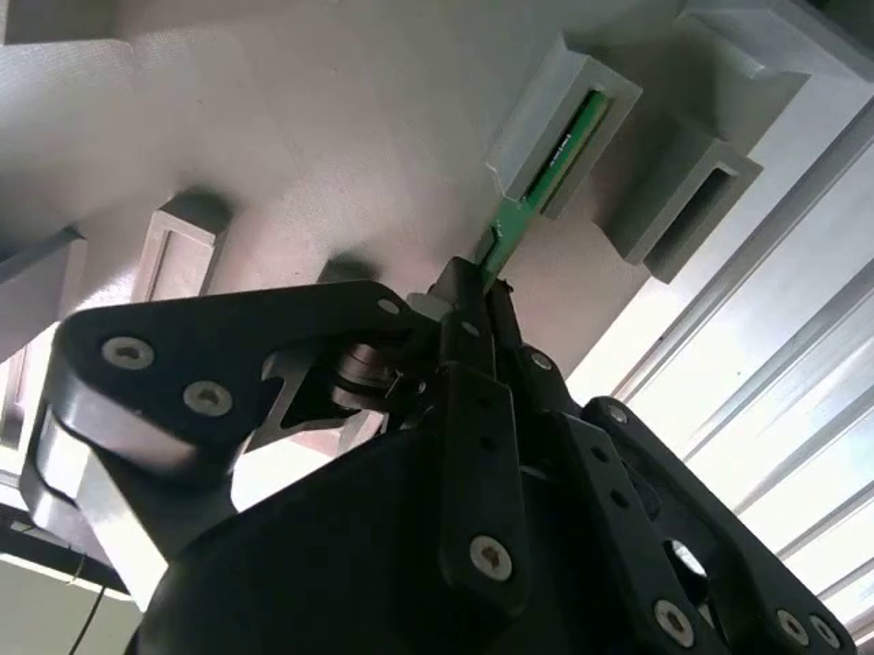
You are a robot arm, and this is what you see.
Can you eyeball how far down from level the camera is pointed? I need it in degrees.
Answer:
59°
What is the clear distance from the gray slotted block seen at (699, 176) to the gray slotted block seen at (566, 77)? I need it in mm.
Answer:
21 mm
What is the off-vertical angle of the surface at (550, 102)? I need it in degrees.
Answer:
5°
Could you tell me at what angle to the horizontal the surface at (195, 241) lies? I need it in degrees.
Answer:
11°
